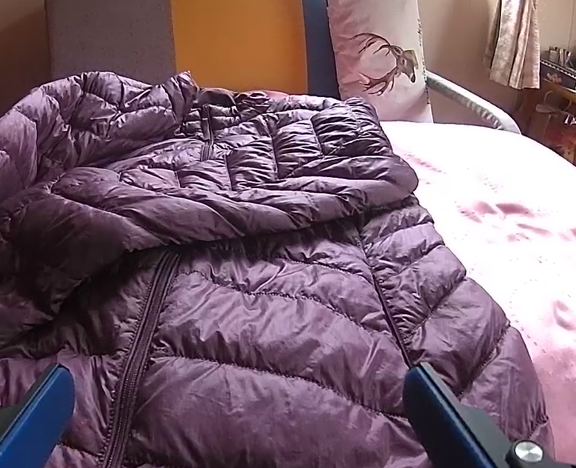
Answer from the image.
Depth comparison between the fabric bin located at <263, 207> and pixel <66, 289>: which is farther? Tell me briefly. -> I can't spot any fabric bin.
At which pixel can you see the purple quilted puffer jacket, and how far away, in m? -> <236, 315>, 0.210 meters
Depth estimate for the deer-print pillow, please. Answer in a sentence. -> By my estimate, the deer-print pillow is 1.008 meters from the camera.
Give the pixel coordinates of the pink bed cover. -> <560, 238>
